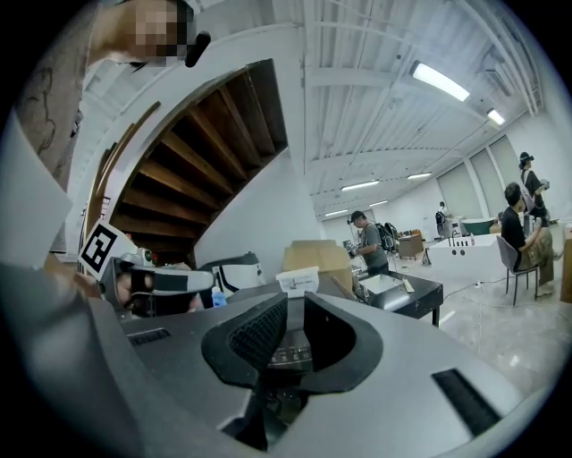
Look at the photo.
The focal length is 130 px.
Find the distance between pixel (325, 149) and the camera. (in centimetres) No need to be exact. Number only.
229
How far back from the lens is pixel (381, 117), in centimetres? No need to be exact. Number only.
153
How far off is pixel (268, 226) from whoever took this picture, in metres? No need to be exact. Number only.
1.82
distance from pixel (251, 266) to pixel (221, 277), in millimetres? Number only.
323
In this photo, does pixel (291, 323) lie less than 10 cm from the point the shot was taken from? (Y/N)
N
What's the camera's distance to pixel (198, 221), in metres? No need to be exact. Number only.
1.55
